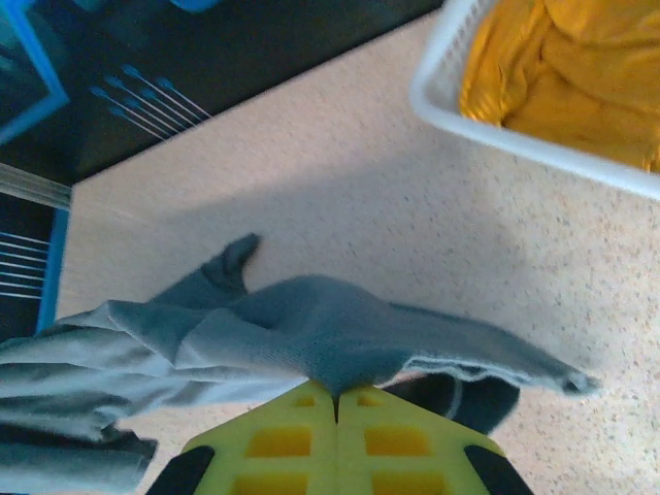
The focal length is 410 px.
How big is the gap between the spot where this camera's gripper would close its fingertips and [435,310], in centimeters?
30.4

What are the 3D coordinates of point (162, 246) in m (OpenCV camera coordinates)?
(-0.256, -0.007, 0.609)

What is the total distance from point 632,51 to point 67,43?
584 mm

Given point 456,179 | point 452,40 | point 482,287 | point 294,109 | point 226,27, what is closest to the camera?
point 452,40

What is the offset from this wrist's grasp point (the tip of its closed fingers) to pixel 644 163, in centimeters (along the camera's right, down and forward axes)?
(19.7, -9.1, 16.0)

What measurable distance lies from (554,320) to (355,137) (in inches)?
11.23

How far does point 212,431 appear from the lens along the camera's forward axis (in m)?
0.068

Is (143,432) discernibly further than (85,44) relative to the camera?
Yes

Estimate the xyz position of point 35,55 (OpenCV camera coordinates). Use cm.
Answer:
(-36.9, -24.5, 49.9)

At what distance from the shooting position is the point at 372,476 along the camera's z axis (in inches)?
2.21

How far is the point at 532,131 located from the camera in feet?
1.110

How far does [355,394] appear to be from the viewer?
8.2cm

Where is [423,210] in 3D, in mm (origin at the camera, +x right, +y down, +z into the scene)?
(93, -41, 411)

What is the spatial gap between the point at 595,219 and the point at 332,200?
26.0 centimetres

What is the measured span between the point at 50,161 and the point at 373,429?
2.832ft

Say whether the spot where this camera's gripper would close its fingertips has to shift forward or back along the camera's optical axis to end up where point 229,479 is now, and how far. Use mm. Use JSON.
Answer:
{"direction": "back", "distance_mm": 36}

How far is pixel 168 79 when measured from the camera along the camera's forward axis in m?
0.549

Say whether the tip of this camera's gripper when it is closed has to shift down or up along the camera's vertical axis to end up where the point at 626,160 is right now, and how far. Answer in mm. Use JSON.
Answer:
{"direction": "up", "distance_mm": 96}

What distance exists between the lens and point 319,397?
80mm

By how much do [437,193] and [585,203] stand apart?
129mm

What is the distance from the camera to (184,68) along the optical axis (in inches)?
20.84

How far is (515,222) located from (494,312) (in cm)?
8.4

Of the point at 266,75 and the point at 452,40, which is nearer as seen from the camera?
the point at 452,40

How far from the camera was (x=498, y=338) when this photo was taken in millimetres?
336

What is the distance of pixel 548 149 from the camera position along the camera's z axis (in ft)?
0.867

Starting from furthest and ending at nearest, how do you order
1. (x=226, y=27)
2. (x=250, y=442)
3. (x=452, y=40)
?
(x=226, y=27)
(x=452, y=40)
(x=250, y=442)

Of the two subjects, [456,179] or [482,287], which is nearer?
[482,287]
